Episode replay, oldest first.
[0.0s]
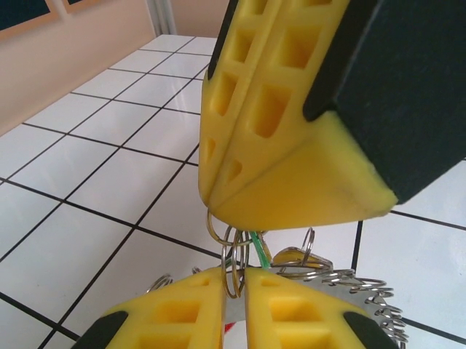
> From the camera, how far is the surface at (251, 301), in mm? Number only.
69
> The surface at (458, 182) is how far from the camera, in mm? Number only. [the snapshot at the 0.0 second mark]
286
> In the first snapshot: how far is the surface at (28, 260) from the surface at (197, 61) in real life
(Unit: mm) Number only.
440
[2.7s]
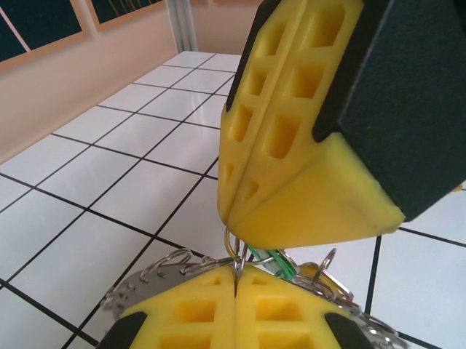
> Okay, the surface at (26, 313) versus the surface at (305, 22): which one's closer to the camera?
surface at (305, 22)
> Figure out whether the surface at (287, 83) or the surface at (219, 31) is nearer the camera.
surface at (287, 83)
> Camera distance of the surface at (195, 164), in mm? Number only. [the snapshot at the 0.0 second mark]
342
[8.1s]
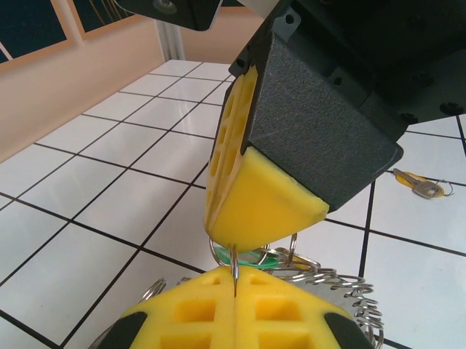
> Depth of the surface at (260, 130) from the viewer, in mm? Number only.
83
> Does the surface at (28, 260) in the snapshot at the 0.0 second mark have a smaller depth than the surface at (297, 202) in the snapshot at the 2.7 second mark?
no
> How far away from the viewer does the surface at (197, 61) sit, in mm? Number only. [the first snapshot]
561
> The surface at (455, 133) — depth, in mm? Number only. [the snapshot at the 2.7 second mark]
61
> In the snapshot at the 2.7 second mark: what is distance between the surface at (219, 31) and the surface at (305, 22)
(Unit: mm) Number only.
724
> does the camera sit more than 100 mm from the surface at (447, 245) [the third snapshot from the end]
yes
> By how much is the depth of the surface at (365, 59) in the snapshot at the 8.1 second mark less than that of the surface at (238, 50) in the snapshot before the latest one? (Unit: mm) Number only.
620
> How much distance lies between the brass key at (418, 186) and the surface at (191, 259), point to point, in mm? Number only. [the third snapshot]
258
